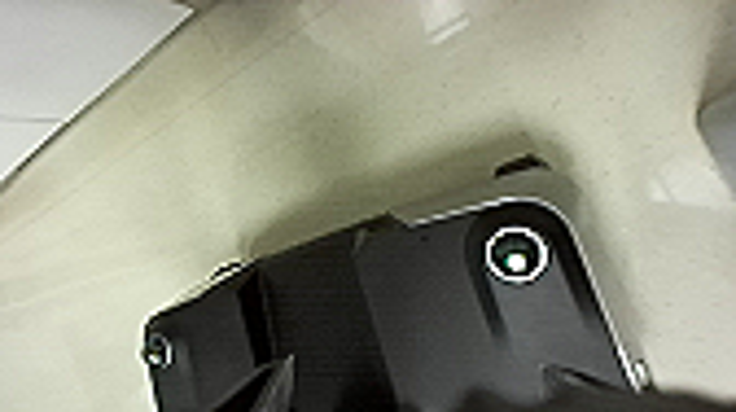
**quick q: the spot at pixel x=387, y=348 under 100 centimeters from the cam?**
Yes

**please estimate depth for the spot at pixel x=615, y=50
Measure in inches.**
22.1 inches.

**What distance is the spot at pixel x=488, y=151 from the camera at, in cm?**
Somewhere near 64.7 centimeters.

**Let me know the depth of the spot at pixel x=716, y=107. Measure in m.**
That's 0.497 meters.

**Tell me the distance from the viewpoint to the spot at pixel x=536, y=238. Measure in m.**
Looks like 0.357 meters.

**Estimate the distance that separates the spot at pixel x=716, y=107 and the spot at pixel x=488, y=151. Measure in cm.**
roughly 28.6 centimeters

